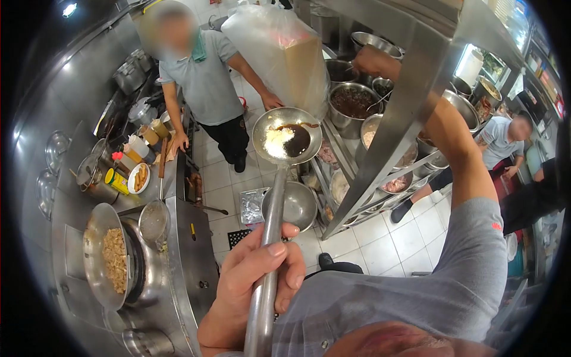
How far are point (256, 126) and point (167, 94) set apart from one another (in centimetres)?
85.5

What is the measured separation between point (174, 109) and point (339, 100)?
93.4 cm

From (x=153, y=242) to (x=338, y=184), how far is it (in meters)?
0.93

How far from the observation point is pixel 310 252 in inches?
51.04

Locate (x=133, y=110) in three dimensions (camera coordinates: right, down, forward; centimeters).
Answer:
(-122.6, -39.2, 97.8)

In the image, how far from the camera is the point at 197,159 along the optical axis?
1788mm

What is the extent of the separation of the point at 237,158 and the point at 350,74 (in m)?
1.31

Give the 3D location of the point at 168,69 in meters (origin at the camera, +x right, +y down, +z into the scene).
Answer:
(-0.670, -0.499, 0.737)

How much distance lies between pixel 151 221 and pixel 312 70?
100.5 cm

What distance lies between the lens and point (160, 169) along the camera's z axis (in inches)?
30.24

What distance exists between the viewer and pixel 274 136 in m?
0.37

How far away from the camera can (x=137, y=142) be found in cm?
74.4

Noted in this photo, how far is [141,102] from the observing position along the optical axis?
1.03 metres

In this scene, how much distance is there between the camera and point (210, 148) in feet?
6.03

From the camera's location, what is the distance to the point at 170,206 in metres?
0.75

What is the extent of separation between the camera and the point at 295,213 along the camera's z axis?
116.0 centimetres

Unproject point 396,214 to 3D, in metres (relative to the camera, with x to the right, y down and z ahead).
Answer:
(0.926, 0.470, 1.372)
